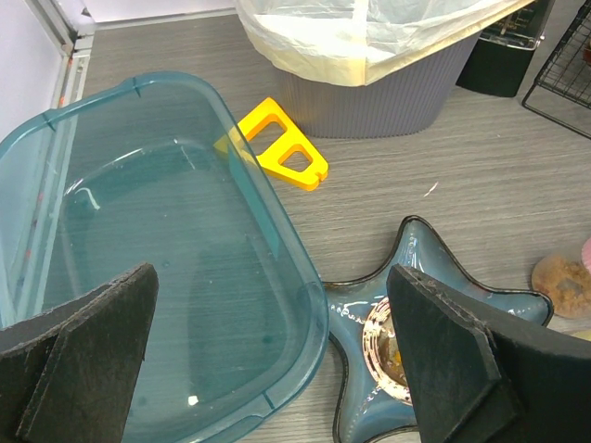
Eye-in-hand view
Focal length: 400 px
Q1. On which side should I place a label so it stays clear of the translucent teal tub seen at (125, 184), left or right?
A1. Right

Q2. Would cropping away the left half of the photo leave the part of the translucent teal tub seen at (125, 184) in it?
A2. No

